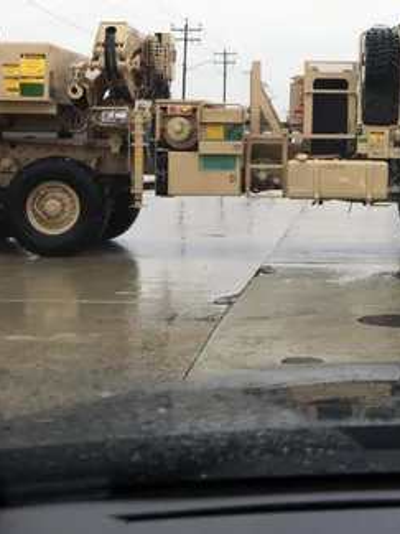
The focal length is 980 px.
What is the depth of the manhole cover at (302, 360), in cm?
680.5
